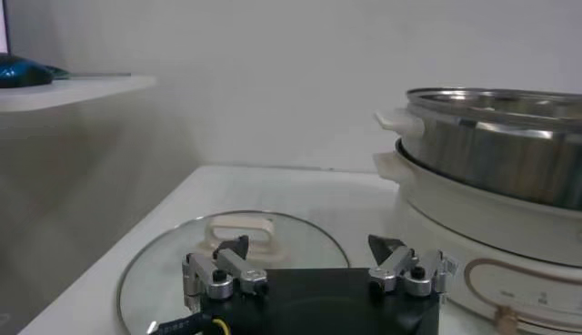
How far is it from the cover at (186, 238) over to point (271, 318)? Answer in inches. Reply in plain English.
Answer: I get 14 inches.
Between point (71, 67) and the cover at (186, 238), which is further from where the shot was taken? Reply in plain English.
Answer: Point (71, 67) is the farther one.
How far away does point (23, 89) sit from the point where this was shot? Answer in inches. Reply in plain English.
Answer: I'd say 14 inches.
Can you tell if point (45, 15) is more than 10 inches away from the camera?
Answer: Yes
